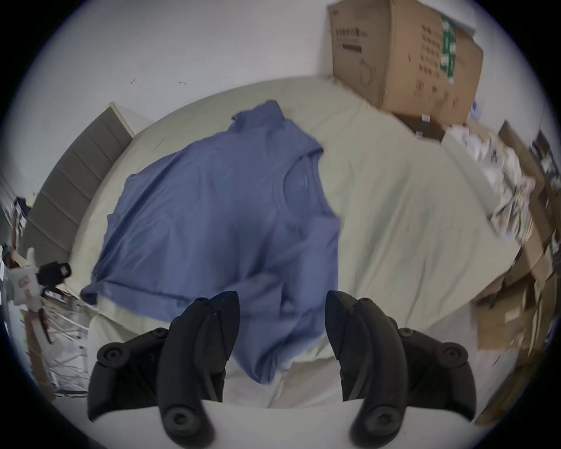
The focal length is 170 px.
Can you tell how far the spot at (280, 278) is from the camera? Answer: 8.6 inches
how much deeper in the frame is the spot at (345, 113) than the spot at (415, 272) Answer: 8.8 inches
please estimate depth for the spot at (308, 345) Answer: 6.7 inches
Along the viewing direction, how far away is the spot at (400, 151)? Answer: 12.3 inches
I want to know how far the spot at (308, 345) is from the spot at (415, 272). Answer: 7.4 inches
From the camera's point of view, is the spot at (287, 310) or the spot at (181, 262) farther away? Answer: the spot at (181, 262)
Say how far the spot at (400, 151) is from the spot at (181, 262). Answer: 20.9 inches
